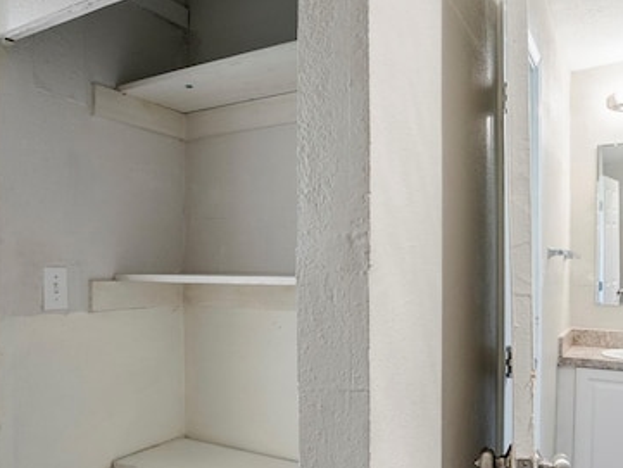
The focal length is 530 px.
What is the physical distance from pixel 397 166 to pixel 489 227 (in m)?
0.70

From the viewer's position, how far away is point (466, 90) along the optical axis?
1.24 metres

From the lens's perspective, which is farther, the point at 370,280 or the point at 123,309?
the point at 123,309

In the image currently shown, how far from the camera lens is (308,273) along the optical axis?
76 centimetres

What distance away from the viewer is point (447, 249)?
1.06 metres

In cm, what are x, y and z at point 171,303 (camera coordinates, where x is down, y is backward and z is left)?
(24, -182, 48)

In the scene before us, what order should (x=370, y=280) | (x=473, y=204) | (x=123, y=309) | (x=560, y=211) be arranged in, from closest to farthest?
(x=370, y=280), (x=473, y=204), (x=123, y=309), (x=560, y=211)

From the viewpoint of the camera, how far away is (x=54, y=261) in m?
1.49

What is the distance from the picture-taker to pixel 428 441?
920 millimetres

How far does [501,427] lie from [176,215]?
1.25 meters

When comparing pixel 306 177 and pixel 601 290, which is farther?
pixel 601 290

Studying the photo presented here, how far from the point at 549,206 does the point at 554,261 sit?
36 cm

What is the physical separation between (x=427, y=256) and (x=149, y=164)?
117cm

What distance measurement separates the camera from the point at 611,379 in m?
2.71

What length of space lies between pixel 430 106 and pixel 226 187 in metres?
0.99

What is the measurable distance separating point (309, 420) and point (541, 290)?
159 cm

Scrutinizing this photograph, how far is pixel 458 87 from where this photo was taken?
3.84ft

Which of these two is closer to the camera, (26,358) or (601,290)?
(26,358)

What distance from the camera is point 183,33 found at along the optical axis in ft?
6.40

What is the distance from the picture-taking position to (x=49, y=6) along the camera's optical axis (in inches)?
47.7

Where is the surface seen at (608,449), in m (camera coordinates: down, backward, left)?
(1.16, -2.70, -1.59)

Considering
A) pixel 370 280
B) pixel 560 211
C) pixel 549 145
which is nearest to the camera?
pixel 370 280

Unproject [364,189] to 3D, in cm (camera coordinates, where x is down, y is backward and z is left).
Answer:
(-6, -71, -7)
